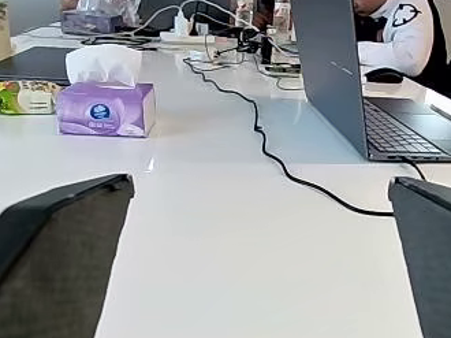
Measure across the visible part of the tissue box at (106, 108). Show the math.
True size ≈ 7.3 cm
Edges: (105, 134), (107, 85)
Size in pixels = √((107 - 105)² + (134 - 85)²) = 49 px
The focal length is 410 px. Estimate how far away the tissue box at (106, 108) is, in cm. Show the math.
Distance = focal length · true size / size in pixels = 410 · 7.3 / 49 = 61.1 cm
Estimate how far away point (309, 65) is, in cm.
81.0
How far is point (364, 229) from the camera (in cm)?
44.2
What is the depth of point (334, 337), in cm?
30.3
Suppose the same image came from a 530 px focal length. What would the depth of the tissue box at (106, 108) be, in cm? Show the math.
Distance = focal length · true size / size in pixels = 530 · 7.3 / 49 = 79.0 cm
